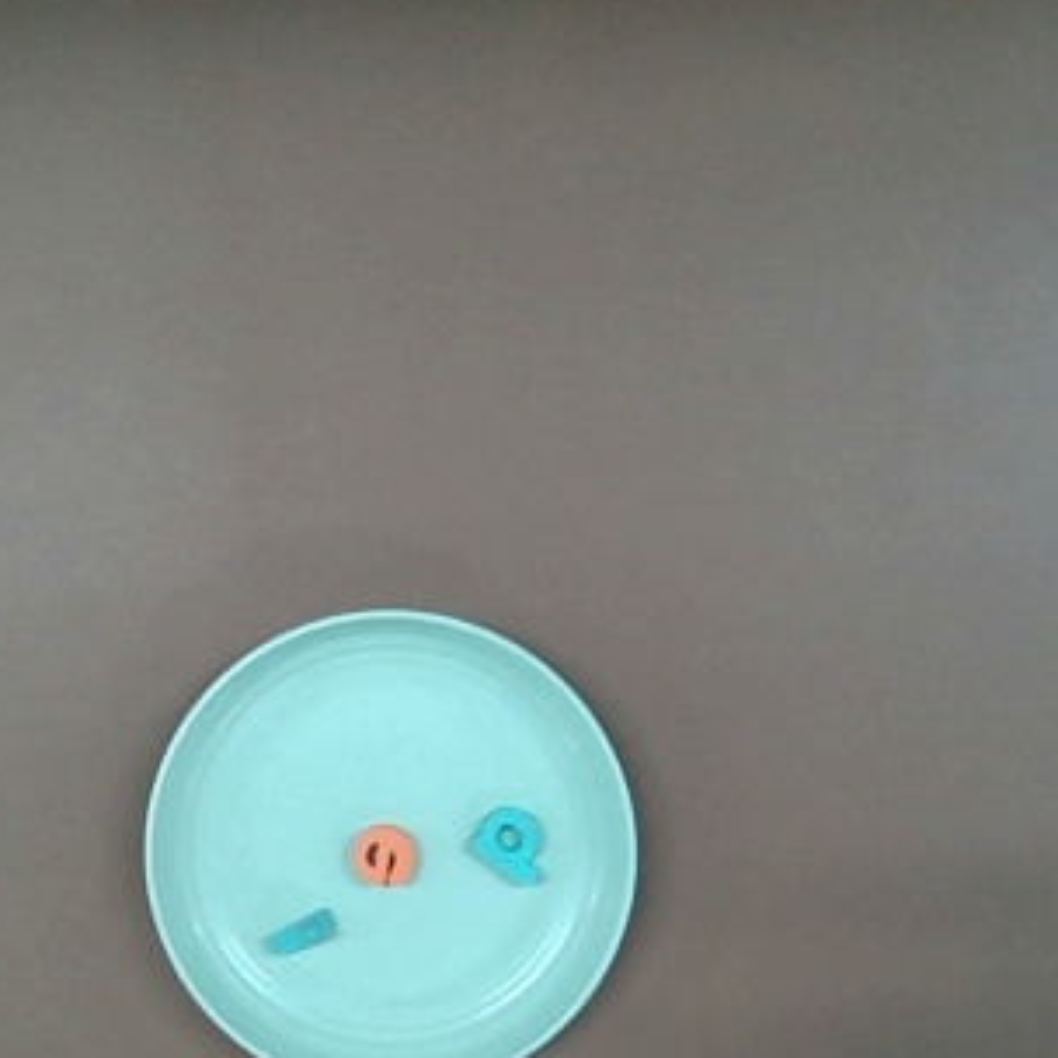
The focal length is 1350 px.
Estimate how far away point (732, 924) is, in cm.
56.9
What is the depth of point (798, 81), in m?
0.540
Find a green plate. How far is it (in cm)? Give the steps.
Position in the image: (370, 718)
Opposite edges: (147, 852), (635, 852)
Size in pixels = 635 − 147 = 488 px
Actual size ≈ 19.8 cm
Depth = focal length × actual size ÷ size in pixels = 1350 × 19.8 ÷ 488 = 54.8 cm
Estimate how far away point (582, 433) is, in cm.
55.4
